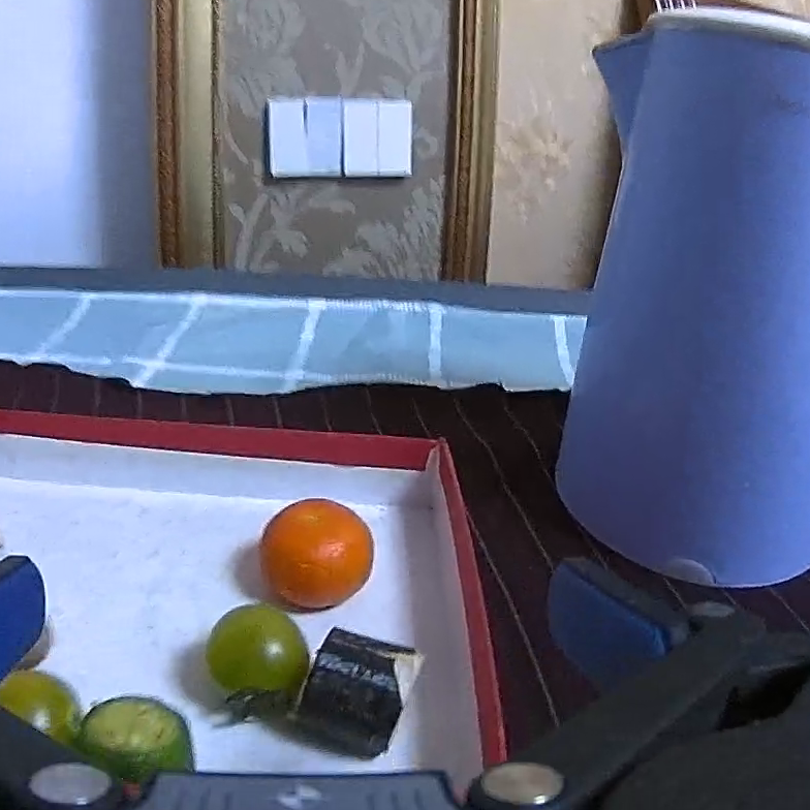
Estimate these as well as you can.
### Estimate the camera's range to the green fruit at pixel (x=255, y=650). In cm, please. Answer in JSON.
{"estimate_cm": 22}

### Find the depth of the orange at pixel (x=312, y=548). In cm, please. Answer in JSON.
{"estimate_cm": 27}

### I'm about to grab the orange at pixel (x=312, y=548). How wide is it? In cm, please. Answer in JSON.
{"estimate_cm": 4}

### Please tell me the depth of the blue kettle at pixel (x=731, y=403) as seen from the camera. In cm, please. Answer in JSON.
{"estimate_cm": 27}

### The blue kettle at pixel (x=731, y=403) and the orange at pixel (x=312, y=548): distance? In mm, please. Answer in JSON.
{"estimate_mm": 171}

